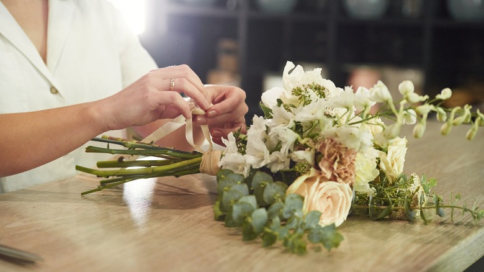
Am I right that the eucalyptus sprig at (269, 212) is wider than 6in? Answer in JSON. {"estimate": false}
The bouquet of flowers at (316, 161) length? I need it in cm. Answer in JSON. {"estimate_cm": 49.7}
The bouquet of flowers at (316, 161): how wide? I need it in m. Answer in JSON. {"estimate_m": 0.224}
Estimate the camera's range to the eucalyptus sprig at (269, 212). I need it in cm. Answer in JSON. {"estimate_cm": 101.6}
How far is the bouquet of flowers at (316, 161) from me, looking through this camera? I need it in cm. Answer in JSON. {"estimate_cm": 105.3}
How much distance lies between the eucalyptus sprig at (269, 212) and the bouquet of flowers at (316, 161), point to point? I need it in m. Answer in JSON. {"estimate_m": 0.092}
